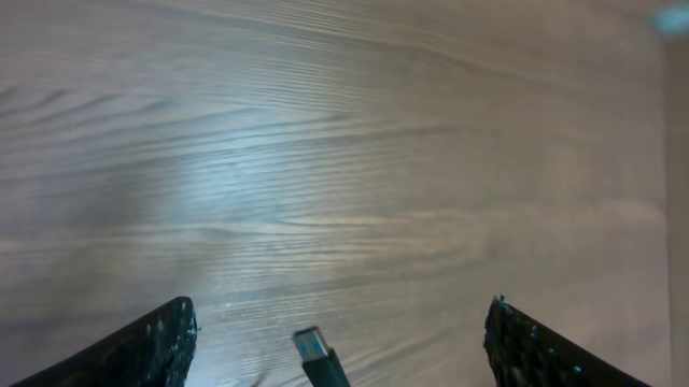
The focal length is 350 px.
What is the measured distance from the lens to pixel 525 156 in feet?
1.815

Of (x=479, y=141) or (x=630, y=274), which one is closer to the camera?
(x=479, y=141)

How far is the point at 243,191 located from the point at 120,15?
195mm

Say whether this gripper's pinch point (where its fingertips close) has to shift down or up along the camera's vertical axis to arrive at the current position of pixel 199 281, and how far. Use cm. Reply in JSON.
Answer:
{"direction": "down", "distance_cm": 5.2}

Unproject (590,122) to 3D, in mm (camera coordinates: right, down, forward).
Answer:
(445, -131, 630)

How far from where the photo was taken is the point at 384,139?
17.24 inches

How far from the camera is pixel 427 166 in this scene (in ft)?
1.531

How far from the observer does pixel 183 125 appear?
1.107 feet

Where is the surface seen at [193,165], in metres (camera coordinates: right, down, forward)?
(-0.149, -0.028, 0.341)

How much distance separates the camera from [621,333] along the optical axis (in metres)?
0.666

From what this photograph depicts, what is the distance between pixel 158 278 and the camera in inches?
12.86

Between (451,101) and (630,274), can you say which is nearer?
(451,101)

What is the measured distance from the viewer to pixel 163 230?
1.079ft

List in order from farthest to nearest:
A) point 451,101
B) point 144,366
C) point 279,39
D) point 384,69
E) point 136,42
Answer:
point 451,101 → point 384,69 → point 279,39 → point 136,42 → point 144,366

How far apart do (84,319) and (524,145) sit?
0.599 meters

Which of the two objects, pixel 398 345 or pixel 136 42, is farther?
pixel 398 345

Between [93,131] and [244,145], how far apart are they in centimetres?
13.1

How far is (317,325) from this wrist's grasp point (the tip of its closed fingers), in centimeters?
32.3

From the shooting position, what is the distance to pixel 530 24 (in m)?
0.563

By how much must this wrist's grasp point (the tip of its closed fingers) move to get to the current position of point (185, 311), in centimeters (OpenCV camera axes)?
(-4.0, -0.3, -0.6)

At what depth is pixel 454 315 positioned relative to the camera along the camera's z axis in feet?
1.588

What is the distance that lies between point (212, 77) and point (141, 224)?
157 mm

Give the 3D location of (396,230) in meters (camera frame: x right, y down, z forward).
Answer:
(0.065, 0.046, 0.443)

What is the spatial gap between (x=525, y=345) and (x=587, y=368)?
0.016 m

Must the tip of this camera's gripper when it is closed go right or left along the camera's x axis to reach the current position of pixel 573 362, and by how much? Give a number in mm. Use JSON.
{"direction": "right", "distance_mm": 42}

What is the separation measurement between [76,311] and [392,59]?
1.393 ft

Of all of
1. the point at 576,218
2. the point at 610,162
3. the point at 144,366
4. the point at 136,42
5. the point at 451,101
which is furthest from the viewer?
the point at 610,162
